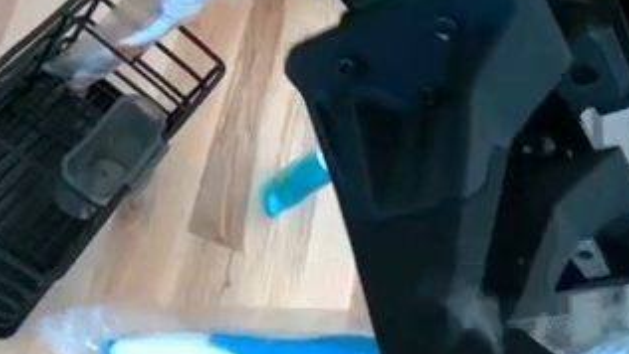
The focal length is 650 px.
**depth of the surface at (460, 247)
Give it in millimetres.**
Approximately 118 millimetres

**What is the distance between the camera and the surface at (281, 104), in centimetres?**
Approximately 51.8 centimetres

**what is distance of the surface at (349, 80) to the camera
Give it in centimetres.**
Approximately 14.6 centimetres

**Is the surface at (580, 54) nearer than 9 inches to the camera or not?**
Yes

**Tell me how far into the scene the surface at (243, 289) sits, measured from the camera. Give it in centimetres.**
Approximately 43.9 centimetres

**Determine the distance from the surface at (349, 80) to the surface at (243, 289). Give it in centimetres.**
Approximately 31.2 centimetres

